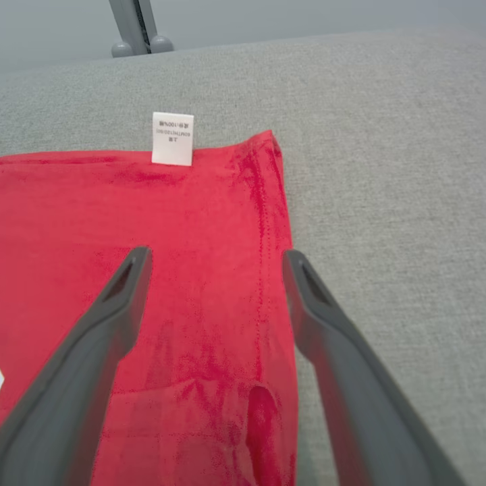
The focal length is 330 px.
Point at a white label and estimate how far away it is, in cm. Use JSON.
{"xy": [172, 125], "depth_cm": 19.9}
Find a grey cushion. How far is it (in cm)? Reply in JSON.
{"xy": [469, 184], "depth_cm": 19.4}
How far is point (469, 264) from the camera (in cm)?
16.8
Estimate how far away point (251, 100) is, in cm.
25.3
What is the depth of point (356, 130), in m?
0.225
